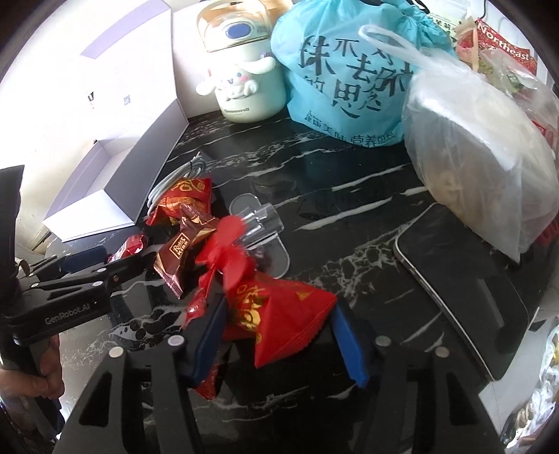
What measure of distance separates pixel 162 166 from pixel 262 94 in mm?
165

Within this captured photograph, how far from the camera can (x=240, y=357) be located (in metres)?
0.119

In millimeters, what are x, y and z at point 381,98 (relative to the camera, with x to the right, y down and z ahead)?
(94, -130, 146)

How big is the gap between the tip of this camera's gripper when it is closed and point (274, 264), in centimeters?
2.8

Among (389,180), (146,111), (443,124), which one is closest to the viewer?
(443,124)

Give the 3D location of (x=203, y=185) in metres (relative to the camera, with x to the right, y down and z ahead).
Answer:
(-0.063, -0.048, 0.170)

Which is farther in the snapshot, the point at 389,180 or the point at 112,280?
the point at 389,180

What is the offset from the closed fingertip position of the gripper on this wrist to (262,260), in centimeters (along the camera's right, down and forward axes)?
(-1.2, -2.3, 2.2)

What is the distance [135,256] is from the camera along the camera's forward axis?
0.153 meters

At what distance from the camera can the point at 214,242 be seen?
0.139 metres

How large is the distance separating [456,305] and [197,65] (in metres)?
0.448

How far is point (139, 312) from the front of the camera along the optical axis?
145 mm

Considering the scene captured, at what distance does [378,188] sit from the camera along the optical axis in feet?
0.557

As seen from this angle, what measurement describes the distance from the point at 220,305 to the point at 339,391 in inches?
3.33

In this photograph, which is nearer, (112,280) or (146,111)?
(112,280)

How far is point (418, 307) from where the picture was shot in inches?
4.50

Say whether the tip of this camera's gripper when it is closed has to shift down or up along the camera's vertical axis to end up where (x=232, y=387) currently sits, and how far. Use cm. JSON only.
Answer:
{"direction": "down", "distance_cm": 5.4}

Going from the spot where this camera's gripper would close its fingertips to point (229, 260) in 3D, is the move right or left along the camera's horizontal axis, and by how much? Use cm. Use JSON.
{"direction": "left", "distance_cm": 2.9}

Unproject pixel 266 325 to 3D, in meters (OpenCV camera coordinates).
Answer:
(-0.005, 0.039, 0.096)

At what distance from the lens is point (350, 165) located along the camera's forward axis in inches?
7.47

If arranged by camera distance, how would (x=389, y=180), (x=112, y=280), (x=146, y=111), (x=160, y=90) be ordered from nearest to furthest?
(x=112, y=280) → (x=389, y=180) → (x=160, y=90) → (x=146, y=111)

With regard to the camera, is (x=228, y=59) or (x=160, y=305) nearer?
(x=160, y=305)

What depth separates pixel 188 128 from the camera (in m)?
0.309

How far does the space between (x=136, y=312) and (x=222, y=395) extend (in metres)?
0.100

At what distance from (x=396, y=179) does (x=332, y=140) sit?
86 millimetres

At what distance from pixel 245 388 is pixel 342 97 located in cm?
23.0

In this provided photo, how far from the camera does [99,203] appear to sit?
168mm
